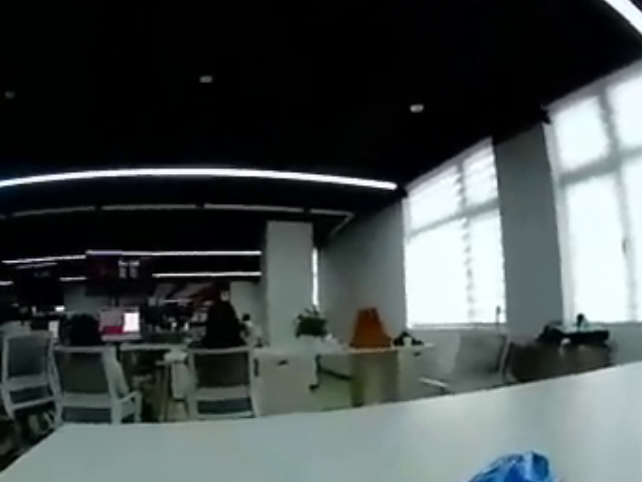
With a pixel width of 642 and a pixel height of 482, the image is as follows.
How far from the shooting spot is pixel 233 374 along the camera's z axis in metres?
2.702

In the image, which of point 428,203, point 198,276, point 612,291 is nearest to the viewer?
point 612,291

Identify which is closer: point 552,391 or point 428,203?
point 552,391

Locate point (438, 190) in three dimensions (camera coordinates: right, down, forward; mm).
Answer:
(1480, -682, 4970)

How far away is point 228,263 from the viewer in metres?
5.894

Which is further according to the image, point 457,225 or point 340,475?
point 457,225

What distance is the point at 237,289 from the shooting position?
586.2cm

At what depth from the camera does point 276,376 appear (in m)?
3.313

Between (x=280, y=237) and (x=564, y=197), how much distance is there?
4.050m

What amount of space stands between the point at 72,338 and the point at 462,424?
2.650m

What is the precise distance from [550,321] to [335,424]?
2750 millimetres

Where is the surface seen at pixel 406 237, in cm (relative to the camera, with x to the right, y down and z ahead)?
(125.9, -6.6, 584.9)

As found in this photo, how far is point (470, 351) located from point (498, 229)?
5.553 ft

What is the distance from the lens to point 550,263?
291.7 cm

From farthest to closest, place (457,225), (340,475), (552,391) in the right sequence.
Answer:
(457,225)
(552,391)
(340,475)

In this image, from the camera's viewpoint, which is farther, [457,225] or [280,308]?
[280,308]

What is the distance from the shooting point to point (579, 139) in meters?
2.746

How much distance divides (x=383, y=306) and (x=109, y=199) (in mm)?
4332

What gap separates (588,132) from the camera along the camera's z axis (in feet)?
8.616

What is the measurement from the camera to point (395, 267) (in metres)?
5.829

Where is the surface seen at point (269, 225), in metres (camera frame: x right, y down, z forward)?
(-0.772, -0.234, 5.938)

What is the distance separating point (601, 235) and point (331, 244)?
4.651 m

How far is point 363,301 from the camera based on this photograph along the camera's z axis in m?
6.045
